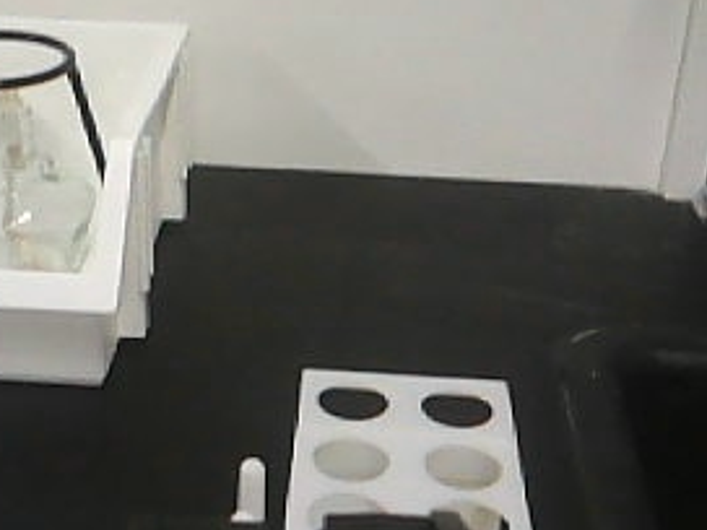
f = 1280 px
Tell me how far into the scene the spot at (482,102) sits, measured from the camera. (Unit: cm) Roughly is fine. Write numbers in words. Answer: eighty centimetres
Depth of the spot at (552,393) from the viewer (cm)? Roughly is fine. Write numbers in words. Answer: sixty centimetres
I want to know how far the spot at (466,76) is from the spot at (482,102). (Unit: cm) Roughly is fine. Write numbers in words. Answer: two centimetres
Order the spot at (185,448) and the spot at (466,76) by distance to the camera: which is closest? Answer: the spot at (185,448)
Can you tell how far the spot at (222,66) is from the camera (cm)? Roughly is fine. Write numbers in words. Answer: seventy-nine centimetres
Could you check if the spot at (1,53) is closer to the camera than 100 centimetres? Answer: yes
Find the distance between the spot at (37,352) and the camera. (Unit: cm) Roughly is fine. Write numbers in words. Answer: fifty-seven centimetres
